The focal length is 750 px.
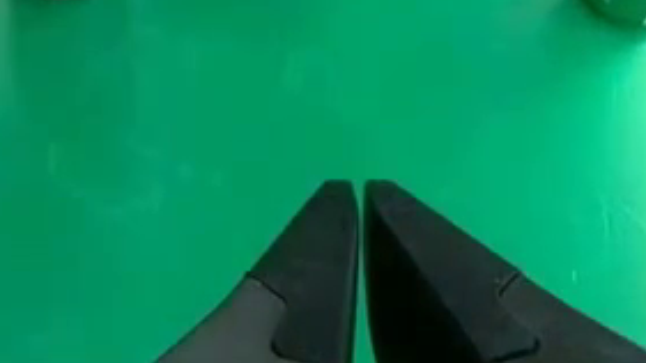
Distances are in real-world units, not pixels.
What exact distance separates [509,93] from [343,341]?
0.397m

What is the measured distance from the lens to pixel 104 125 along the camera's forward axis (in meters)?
0.377

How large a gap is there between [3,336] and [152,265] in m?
0.068

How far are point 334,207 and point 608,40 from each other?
437 mm

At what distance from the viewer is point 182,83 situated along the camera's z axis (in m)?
0.399

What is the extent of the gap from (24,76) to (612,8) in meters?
0.359

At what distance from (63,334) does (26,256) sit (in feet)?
0.132

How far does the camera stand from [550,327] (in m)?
0.067

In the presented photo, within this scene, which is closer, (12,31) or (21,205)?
(21,205)

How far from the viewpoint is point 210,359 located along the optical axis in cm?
6.1

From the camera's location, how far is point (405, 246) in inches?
3.32

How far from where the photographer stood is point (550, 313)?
0.230ft

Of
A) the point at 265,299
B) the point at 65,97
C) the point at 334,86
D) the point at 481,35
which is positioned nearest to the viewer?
the point at 265,299

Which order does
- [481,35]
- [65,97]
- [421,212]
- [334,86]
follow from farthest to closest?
[481,35] → [334,86] → [65,97] → [421,212]

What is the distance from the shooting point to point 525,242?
0.394 m

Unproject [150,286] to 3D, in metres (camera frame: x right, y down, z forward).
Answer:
(-0.078, 0.046, 0.342)

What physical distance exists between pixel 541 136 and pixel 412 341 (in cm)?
36.8

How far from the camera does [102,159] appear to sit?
0.368 m

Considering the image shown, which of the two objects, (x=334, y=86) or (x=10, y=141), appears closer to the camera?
(x=10, y=141)

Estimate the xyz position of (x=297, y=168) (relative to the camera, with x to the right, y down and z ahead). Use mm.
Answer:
(-13, -7, 387)

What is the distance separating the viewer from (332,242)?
0.277 ft

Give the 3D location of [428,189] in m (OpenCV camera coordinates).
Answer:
(0.055, 0.003, 0.397)

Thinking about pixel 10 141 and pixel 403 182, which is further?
pixel 403 182
